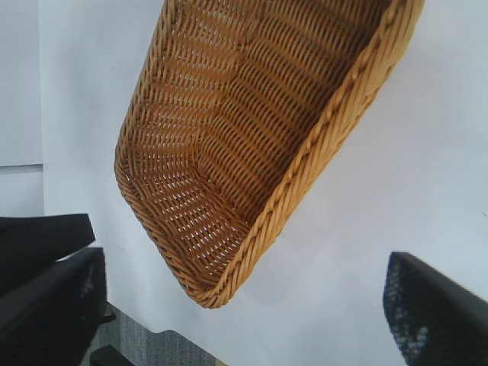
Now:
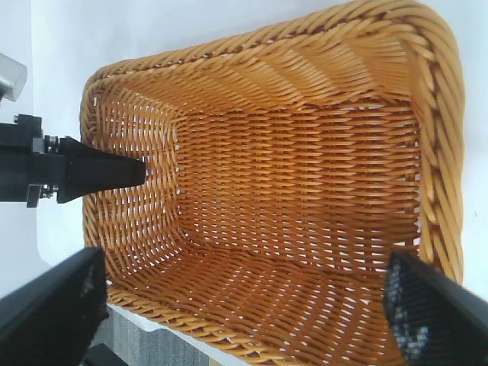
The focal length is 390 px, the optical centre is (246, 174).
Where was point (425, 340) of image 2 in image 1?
on the gripper
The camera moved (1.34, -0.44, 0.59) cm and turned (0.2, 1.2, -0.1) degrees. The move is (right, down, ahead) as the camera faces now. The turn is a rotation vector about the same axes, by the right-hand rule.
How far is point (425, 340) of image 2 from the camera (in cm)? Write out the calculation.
In image 1: it moves with the camera, so can't triangulate
Depth ≈ 10.0 cm
